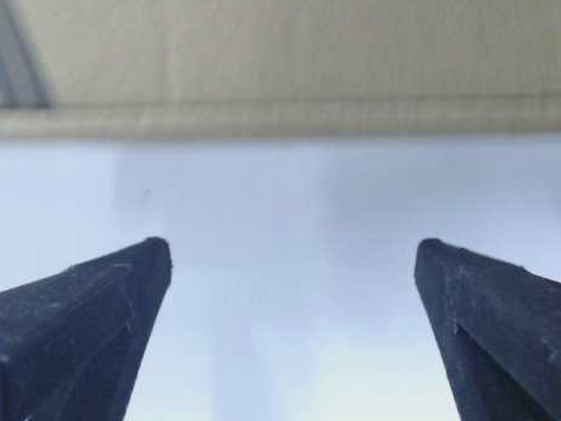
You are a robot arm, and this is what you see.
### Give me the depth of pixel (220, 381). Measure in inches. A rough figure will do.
9 inches

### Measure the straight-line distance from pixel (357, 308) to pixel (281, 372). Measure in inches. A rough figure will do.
1 inch

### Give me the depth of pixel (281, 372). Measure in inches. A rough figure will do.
9 inches

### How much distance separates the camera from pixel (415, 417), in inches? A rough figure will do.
9 inches

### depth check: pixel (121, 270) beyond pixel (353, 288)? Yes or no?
No

